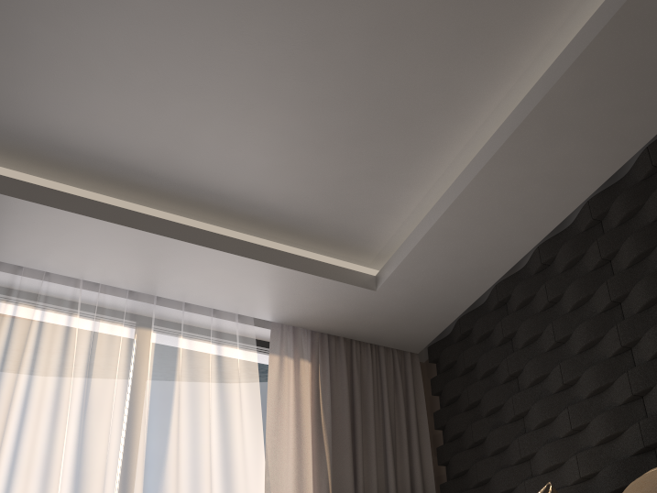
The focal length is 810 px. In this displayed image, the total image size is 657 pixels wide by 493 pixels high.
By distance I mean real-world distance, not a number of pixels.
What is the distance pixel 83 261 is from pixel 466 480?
2.16m

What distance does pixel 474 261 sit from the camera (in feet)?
12.7

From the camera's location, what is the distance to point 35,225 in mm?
3566

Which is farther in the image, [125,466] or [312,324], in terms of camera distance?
[312,324]

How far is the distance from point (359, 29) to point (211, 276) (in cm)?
159

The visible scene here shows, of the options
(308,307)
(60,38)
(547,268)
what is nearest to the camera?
(60,38)

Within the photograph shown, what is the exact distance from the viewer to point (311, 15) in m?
2.79

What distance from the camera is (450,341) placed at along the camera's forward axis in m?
4.52

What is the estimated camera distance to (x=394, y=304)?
4256 mm

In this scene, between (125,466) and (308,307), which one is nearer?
(125,466)

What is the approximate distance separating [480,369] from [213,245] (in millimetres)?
1486

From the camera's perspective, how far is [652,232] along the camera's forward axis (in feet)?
9.93

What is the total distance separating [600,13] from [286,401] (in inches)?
98.1

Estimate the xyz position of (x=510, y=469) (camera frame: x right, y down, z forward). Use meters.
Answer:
(0.84, 1.03, 3.69)

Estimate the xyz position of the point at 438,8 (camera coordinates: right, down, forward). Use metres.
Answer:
(0.38, -0.83, 2.76)

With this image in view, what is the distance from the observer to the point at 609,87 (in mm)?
2840

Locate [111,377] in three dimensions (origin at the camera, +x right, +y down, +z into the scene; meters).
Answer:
(-0.99, 0.60, 3.81)

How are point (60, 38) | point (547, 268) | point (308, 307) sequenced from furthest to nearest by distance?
point (308, 307) → point (547, 268) → point (60, 38)

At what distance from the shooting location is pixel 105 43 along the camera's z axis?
9.54ft

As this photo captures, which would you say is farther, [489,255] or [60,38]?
[489,255]

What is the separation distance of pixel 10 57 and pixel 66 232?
891mm

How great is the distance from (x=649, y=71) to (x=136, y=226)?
2.21 metres

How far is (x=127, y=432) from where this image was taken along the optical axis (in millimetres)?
3766
